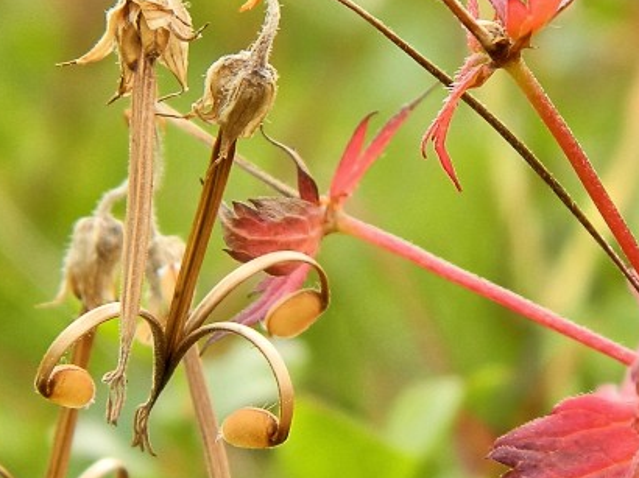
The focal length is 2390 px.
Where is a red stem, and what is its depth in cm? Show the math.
Pixel: (482, 288)
Opposite edges: (335, 220), (631, 360)
Size in pixels = √((631 − 335)² + (360 − 220)²) = 327 px
Physical size ≈ 2.3 cm
Depth = focal length × physical size / size in pixels = 2390 × 2.3 / 327 = 16.8 cm
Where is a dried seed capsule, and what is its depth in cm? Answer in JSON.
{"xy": [92, 260], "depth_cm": 17.3}
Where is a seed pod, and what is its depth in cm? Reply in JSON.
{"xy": [237, 94], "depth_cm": 15.6}
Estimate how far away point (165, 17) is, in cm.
15.7
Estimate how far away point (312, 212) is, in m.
0.170
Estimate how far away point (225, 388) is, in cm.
25.0
